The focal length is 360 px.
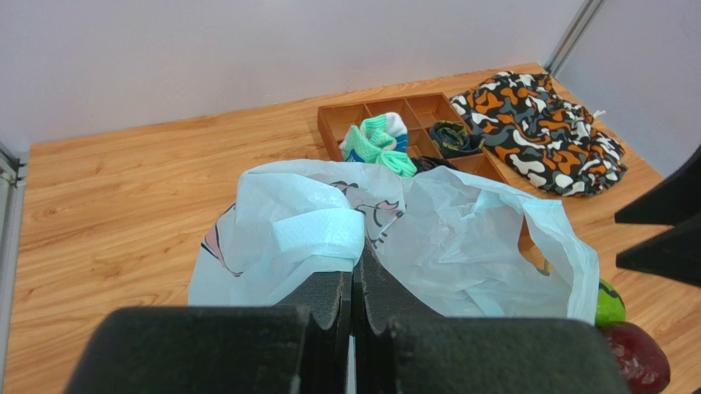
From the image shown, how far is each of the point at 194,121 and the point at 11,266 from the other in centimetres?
33.4

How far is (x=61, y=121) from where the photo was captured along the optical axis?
56.4 centimetres

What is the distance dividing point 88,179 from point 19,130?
0.135 meters

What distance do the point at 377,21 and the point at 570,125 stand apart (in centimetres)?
44.2

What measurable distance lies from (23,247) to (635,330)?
757 mm

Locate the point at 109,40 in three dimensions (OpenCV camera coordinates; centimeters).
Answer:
(-35.2, -22.9, 50.3)

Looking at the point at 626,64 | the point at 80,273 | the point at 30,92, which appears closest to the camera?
the point at 80,273

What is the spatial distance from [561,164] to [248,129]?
57.6 centimetres

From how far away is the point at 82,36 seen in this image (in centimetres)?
48.7

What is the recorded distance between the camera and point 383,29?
666mm

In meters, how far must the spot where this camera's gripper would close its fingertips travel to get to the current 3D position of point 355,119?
0.568

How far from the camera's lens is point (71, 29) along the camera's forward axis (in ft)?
1.560

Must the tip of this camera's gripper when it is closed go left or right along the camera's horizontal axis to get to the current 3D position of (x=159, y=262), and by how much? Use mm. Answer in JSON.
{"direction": "left", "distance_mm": 269}

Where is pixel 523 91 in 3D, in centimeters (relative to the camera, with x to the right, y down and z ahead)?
(35.7, -23.2, 75.2)

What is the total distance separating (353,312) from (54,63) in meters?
0.628

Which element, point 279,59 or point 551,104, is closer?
point 279,59

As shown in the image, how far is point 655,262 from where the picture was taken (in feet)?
0.955

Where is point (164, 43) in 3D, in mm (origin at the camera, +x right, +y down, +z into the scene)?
(-291, -239, 535)

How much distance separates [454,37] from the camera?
29.52 inches

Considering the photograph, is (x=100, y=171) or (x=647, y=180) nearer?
(x=100, y=171)

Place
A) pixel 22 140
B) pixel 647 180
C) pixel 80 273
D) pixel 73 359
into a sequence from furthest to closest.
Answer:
pixel 647 180 > pixel 22 140 > pixel 80 273 > pixel 73 359

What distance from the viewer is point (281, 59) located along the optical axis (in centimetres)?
63.4

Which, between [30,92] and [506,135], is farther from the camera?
[506,135]

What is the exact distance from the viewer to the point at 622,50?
785 mm

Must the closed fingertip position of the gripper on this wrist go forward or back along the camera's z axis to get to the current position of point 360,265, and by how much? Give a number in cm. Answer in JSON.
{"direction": "back", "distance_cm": 3.7}

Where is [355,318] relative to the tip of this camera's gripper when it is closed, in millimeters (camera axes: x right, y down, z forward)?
(1, 14, -51)

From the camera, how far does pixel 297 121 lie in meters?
0.680
